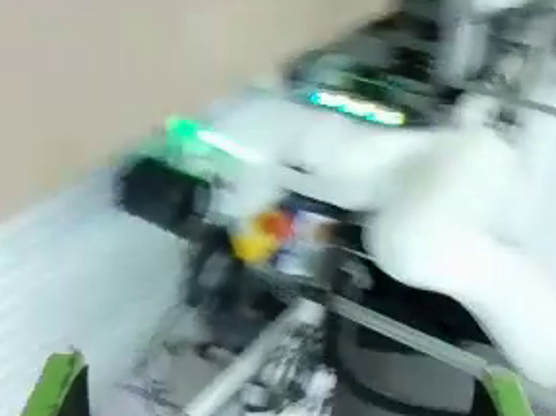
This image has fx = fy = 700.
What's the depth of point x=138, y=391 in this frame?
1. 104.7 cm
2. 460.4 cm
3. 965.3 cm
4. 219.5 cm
1
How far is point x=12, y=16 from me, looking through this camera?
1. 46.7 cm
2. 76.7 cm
1
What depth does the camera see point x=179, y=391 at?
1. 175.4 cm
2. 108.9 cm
2
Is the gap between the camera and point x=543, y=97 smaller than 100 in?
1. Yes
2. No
1
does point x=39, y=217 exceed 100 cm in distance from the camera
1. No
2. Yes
1
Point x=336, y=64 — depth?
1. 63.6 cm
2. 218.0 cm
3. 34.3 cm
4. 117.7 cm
2
